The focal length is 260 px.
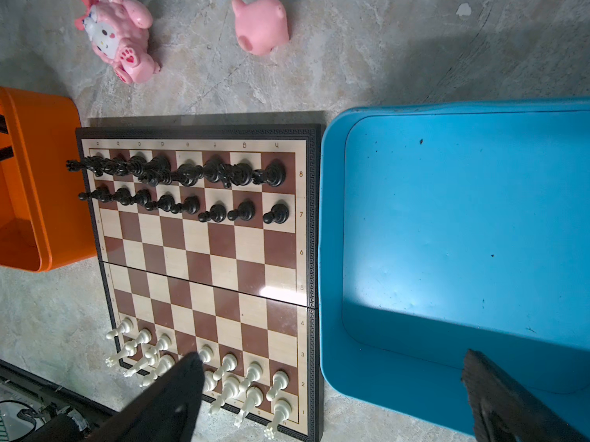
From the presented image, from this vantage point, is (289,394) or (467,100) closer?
(467,100)

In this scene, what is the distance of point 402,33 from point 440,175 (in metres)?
0.10

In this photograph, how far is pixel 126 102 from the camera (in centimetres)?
30.5

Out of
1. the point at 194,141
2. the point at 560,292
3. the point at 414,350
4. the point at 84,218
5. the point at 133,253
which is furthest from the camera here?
the point at 84,218

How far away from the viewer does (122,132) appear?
29.3 cm

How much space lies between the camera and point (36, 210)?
318 millimetres

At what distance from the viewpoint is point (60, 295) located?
0.45 meters

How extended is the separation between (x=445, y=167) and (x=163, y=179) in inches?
8.88

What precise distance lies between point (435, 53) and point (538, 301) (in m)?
0.18

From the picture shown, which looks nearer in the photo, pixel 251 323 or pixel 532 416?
pixel 532 416

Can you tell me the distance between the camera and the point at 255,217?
241 millimetres

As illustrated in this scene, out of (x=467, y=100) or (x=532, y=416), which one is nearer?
(x=532, y=416)

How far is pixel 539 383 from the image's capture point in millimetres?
172

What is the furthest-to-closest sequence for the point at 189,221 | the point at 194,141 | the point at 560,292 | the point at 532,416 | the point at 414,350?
the point at 189,221, the point at 194,141, the point at 414,350, the point at 560,292, the point at 532,416

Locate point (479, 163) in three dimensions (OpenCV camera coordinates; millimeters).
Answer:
(126, -37, 163)

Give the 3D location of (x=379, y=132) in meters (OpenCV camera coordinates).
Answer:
(0.064, -0.062, 0.189)

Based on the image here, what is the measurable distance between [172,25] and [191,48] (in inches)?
1.11

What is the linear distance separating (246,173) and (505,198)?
194mm

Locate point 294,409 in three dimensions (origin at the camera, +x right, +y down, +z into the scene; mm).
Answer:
(1, 176, 269)

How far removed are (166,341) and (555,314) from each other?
37.2 centimetres

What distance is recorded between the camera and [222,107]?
0.826ft

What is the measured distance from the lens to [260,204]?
0.23 metres

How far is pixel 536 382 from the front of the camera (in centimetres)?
17.3
